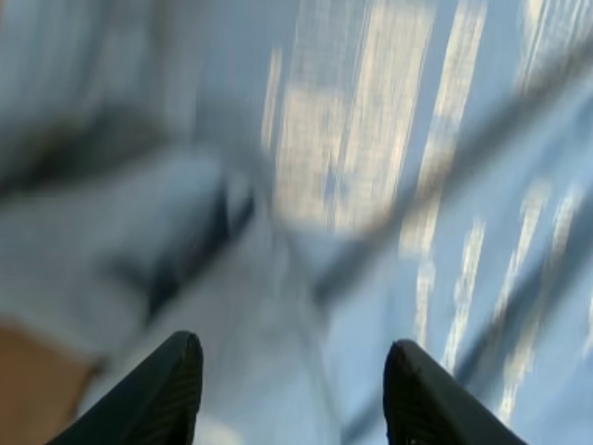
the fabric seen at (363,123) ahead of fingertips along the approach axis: 11 cm
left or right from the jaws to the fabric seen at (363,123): Right
